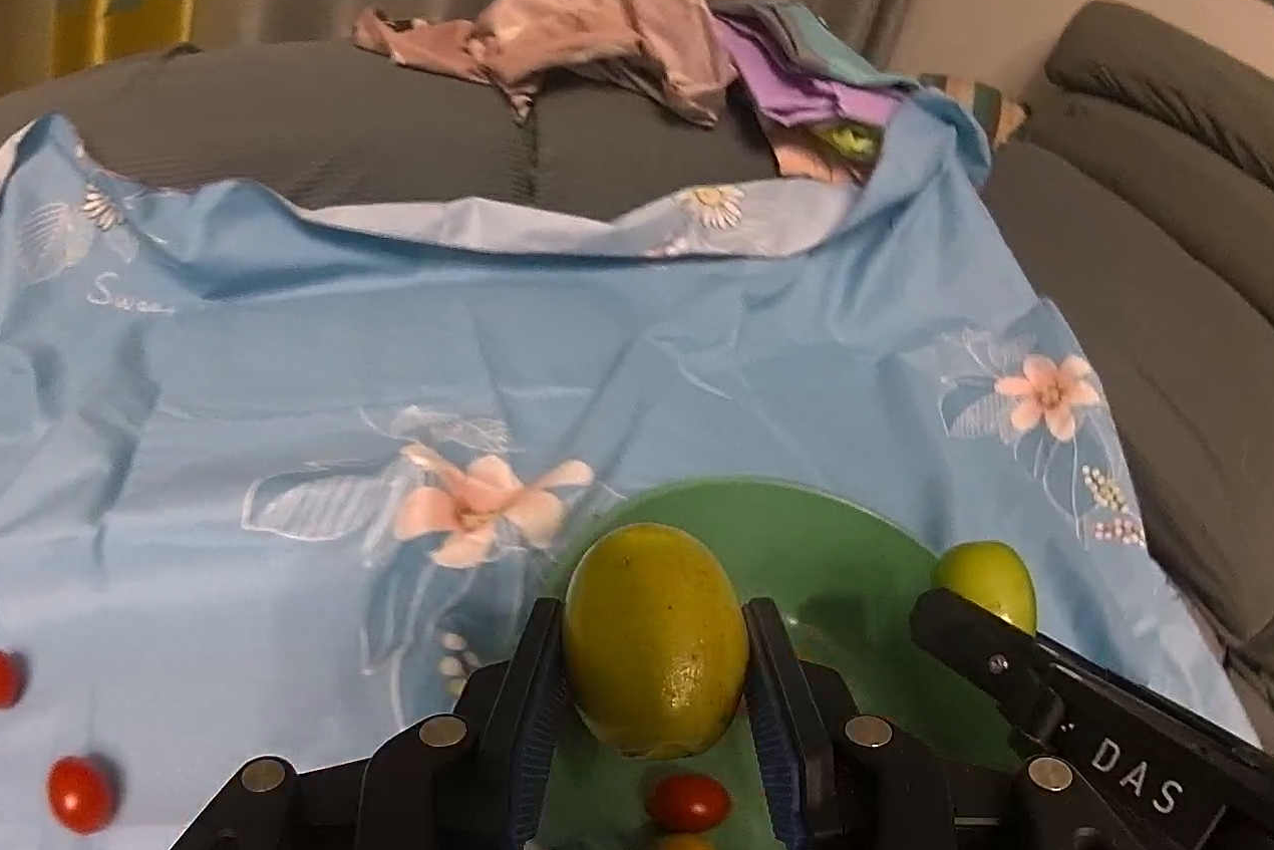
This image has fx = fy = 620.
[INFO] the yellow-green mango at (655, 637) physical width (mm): 32
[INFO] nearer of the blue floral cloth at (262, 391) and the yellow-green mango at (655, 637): yellow-green mango
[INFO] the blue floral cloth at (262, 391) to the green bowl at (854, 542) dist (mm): 365
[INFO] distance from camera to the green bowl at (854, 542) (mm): 286
